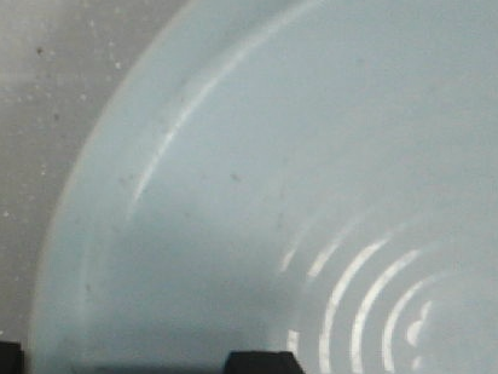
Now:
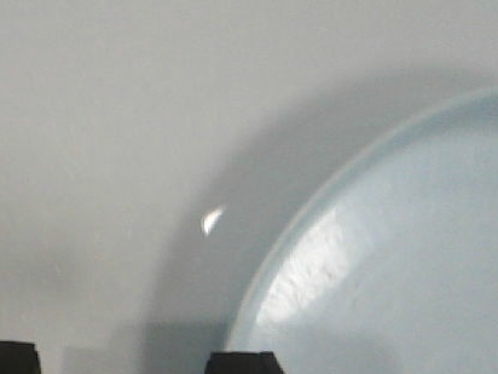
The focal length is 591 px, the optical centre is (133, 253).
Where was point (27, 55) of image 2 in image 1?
out of view
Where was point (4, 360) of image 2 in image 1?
on the gripper
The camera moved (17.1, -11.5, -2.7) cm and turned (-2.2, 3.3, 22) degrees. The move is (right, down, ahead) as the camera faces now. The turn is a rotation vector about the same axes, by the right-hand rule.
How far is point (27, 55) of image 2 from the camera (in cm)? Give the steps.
Same point in image 1: out of view, so can't triangulate
Depth ≈ 14.7 cm
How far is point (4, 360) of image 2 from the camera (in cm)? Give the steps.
Same point in image 1: it moves with the camera, so can't triangulate
Depth ≈ 10.9 cm
